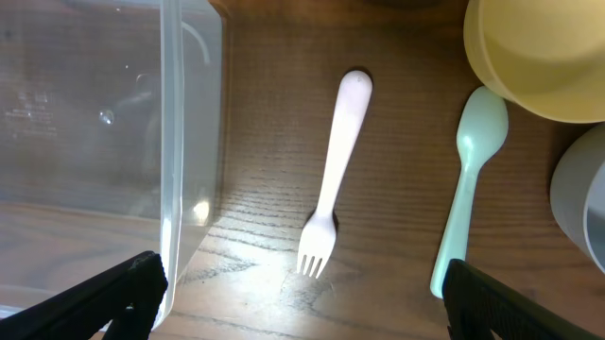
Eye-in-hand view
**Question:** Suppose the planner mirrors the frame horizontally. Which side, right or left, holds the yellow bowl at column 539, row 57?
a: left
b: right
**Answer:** a

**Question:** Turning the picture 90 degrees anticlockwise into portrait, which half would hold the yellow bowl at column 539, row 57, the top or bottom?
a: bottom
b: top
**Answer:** b

